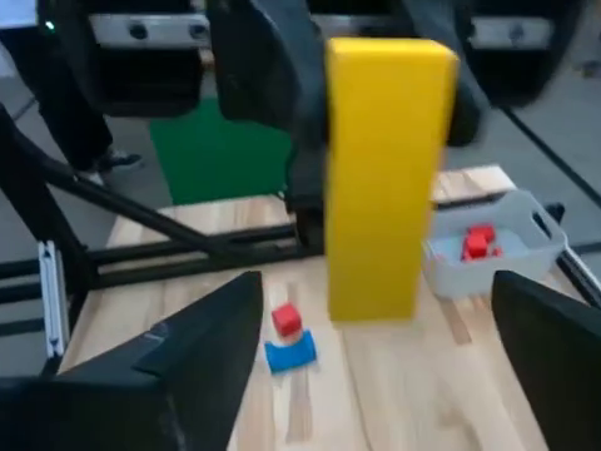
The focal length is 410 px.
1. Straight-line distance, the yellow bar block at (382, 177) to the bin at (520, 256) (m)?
0.502 m
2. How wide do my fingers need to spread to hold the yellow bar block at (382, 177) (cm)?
2.6 cm
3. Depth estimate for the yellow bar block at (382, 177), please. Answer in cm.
10.0 cm
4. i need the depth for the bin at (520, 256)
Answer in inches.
21.5 in
